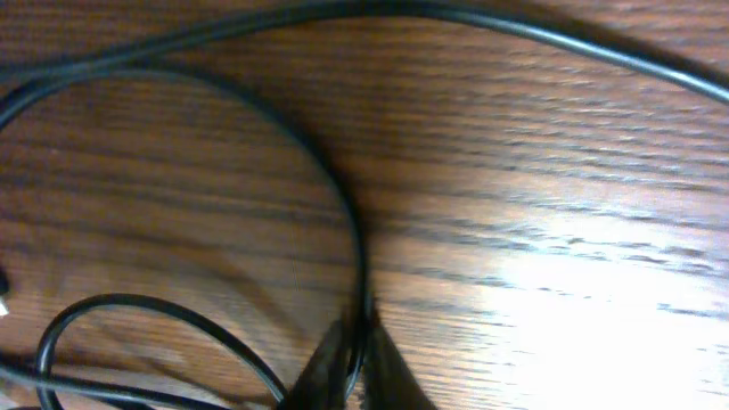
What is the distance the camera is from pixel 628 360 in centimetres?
8.8

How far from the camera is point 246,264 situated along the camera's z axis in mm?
94

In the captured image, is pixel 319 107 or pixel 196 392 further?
pixel 196 392

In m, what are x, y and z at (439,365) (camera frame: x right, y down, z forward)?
(0.020, 0.042, 0.097)

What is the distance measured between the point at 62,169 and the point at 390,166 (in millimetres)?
82

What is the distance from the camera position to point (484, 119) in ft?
0.238

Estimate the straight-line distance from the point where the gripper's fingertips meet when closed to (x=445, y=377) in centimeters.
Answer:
2.6

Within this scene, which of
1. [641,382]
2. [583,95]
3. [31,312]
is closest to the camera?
[583,95]

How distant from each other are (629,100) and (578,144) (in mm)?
11

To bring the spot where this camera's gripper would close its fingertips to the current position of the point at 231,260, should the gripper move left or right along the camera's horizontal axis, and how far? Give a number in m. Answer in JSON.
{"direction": "left", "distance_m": 0.033}

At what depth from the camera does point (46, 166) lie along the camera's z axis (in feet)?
0.301

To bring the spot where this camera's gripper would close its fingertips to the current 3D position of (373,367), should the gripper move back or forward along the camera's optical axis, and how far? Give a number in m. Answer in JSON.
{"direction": "back", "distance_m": 0.025}

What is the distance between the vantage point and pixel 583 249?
79mm

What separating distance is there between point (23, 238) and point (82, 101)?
0.048m

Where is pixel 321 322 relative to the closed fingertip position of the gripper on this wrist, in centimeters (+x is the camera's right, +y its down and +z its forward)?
(-1.0, -0.3, 0.3)

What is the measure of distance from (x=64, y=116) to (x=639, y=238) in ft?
0.430

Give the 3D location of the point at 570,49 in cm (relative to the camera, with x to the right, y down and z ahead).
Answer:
(3.7, -2.8, 6.6)

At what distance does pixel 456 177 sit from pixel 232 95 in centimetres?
5.0

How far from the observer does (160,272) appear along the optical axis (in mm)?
99

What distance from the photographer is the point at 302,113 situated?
77 mm

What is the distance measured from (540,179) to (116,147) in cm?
9.6

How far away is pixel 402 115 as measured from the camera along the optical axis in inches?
2.93

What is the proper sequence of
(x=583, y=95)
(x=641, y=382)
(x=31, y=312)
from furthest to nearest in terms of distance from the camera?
(x=31, y=312) → (x=641, y=382) → (x=583, y=95)

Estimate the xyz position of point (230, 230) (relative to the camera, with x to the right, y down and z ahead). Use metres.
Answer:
(-0.032, 0.007, 0.091)

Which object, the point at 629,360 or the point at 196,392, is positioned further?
the point at 196,392

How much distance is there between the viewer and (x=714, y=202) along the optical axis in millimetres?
72
